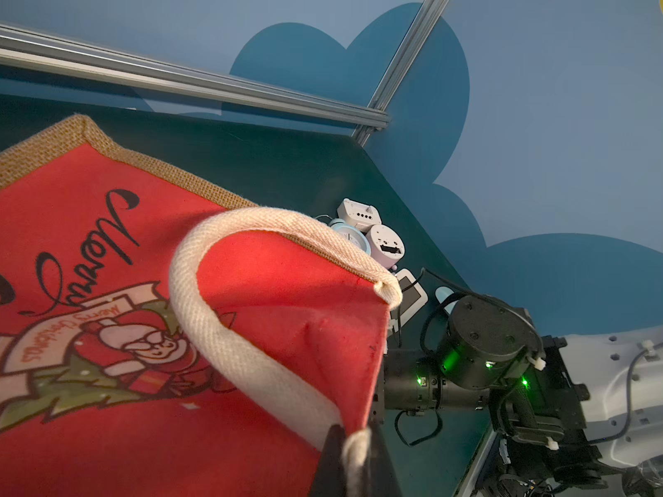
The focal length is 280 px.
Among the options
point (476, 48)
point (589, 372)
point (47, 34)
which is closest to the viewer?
point (589, 372)

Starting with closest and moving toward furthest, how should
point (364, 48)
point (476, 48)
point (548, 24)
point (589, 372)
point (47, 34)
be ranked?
point (589, 372)
point (47, 34)
point (548, 24)
point (476, 48)
point (364, 48)

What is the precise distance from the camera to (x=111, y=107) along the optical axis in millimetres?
447

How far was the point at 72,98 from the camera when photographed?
0.430 m

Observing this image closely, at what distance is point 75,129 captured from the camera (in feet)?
0.680

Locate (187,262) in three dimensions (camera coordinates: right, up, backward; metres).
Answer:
(-0.068, -0.007, -0.138)

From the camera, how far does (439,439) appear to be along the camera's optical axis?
0.384 m

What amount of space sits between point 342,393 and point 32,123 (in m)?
0.499

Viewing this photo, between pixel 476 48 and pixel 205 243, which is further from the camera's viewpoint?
pixel 476 48

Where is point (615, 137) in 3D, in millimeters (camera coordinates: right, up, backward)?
(500, 184, -466)

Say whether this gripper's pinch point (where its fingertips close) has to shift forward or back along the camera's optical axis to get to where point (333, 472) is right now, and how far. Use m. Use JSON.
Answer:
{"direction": "back", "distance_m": 0.024}

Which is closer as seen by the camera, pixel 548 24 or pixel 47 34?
pixel 47 34

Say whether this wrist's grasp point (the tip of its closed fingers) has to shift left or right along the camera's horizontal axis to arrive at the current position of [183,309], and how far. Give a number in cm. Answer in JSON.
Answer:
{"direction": "left", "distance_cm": 7.2}

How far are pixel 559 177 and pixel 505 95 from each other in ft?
0.635

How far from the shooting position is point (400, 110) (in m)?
0.754

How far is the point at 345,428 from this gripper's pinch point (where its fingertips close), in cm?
0.8

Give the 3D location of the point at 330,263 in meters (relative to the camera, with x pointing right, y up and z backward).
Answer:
(0.000, -0.009, -0.168)

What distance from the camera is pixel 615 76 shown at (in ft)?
1.508

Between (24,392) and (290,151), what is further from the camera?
(290,151)

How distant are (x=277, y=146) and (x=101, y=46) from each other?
27.0cm

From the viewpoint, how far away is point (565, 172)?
521 mm

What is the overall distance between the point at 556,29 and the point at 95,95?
77.4 cm

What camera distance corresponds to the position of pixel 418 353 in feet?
0.852

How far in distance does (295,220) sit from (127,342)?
0.132m

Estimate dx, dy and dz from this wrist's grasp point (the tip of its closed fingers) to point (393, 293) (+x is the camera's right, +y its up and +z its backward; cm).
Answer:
(2.9, 3.2, -6.4)

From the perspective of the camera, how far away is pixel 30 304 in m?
0.194
